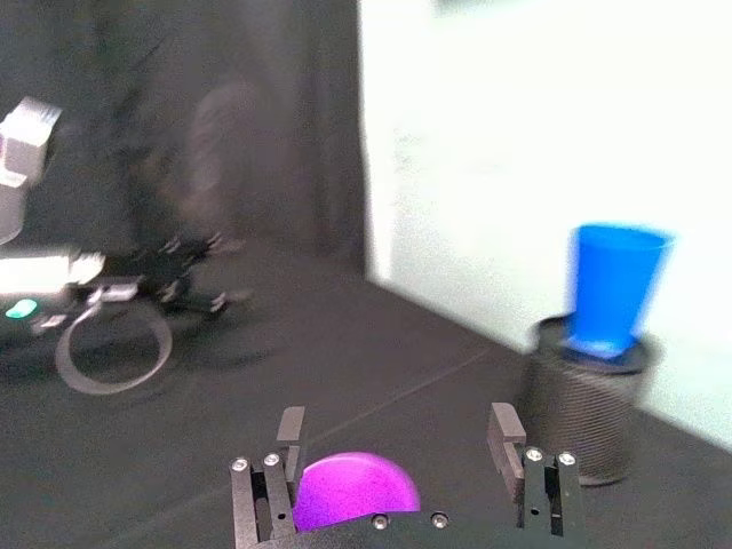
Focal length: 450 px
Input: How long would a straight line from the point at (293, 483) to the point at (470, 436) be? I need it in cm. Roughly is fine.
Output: approx. 28 cm
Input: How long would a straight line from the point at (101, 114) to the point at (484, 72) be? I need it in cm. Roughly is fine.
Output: approx. 65 cm
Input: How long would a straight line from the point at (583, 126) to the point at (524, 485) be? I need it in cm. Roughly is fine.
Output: approx. 66 cm
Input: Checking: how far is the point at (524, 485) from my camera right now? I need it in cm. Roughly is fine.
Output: approx. 13 cm
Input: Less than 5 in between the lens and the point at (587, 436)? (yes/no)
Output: no
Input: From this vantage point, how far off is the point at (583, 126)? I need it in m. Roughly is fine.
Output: approx. 0.66 m
